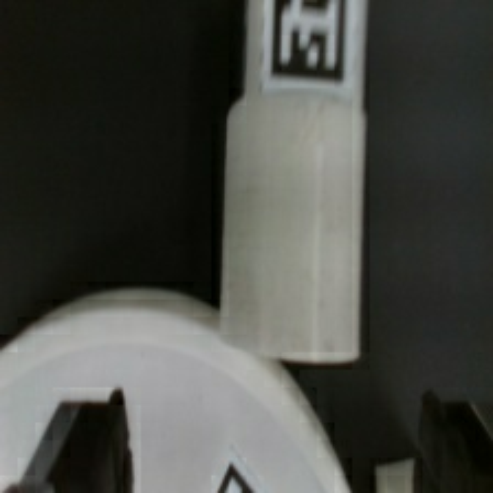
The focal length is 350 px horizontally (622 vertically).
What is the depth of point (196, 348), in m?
0.116
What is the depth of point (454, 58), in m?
0.134
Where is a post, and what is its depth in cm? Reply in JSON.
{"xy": [293, 221], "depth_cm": 9.0}
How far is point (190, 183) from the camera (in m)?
0.130
